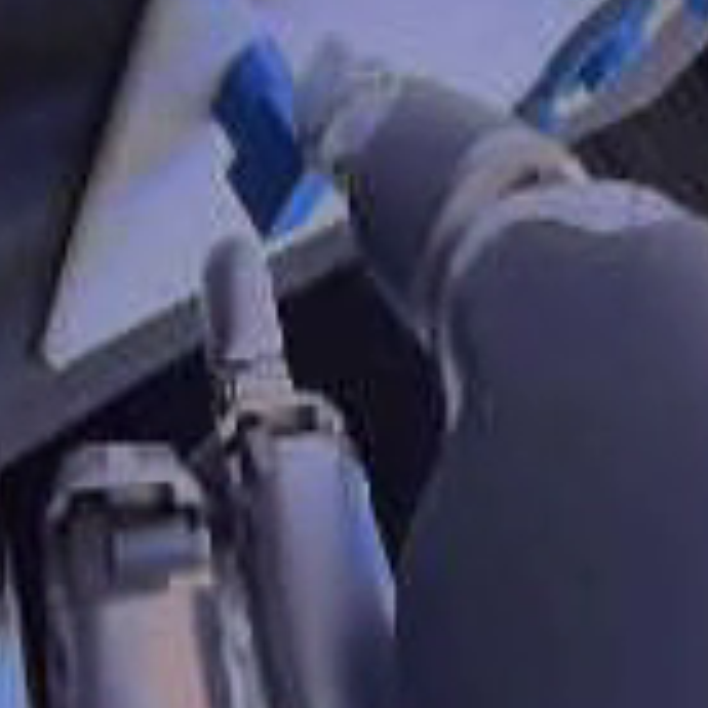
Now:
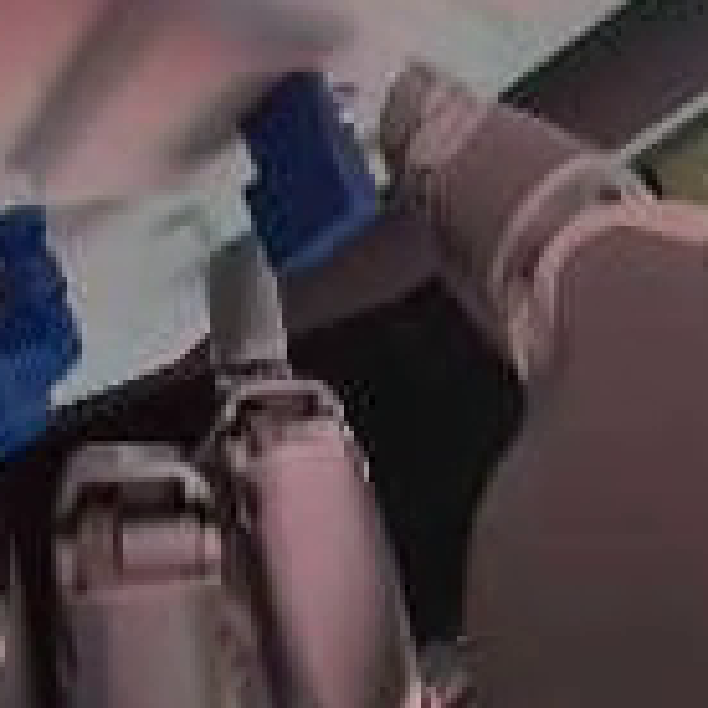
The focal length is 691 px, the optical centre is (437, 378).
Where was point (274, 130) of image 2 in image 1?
moved
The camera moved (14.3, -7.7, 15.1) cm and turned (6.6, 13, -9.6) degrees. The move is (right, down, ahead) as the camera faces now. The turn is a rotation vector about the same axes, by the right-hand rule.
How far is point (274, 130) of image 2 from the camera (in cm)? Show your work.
Match in image 1: it moved, so can't triangulate
Depth by eye ≈ 12.4 cm
